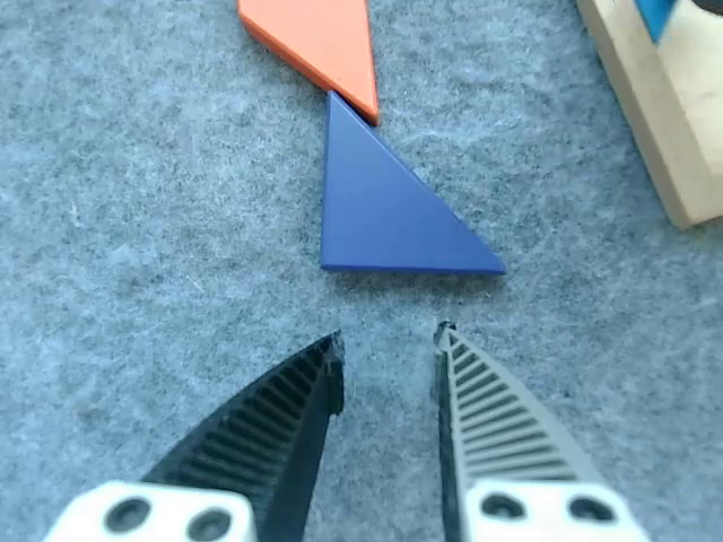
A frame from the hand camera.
Prompt: From the camera's point of view, is the point at 487,270 more than 5.4 cm away? Reply YES or NO.
Response: YES

Prompt: What's the z-distance of the point at 119,268 from the camera? Roughly is fine.
Response: 14 cm

Prompt: Tell me how far into the scene the point at 649,291 sits, measured from the camera. Roughly is fine.
Response: 13 cm

Prompt: I'd like the distance from the camera to the tray at pixel 655,136. Roughly is fine.
Response: 13 cm

